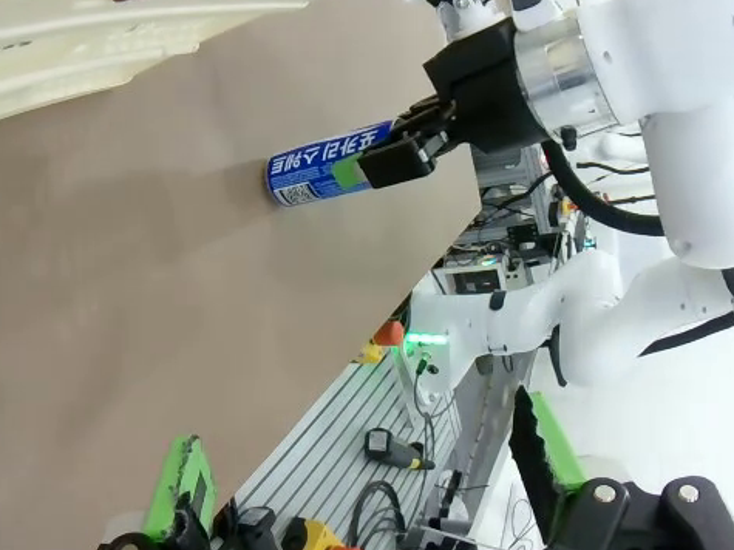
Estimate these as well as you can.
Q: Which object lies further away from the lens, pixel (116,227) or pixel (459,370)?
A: pixel (459,370)
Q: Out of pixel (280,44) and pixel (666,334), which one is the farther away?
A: pixel (666,334)
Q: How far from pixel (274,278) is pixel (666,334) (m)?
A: 0.643
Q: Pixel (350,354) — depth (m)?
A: 0.617
